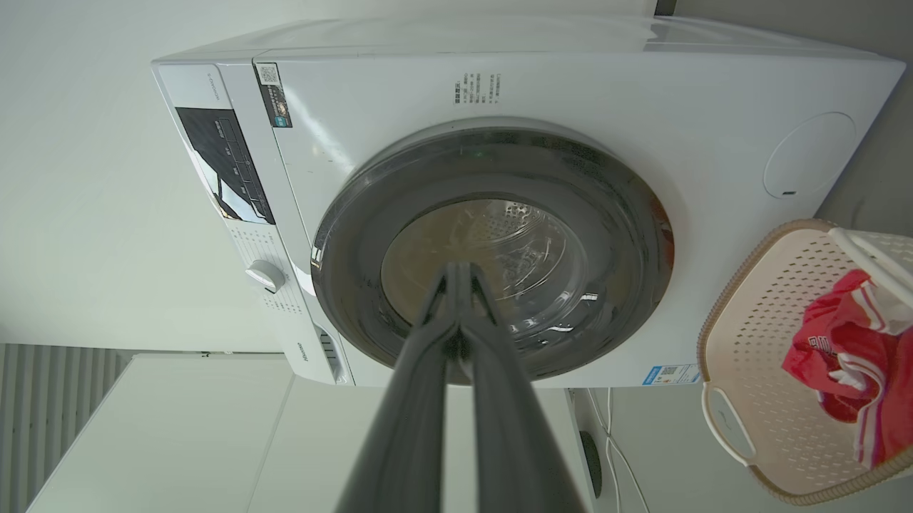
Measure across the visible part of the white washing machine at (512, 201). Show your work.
Actual size ≈ 80.3 cm
Opposite edges: (212, 201), (821, 201)
Apparent size = 821 - 212 = 609 px
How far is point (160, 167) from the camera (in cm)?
94.9
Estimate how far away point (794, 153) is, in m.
0.403
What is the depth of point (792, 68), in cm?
34.6
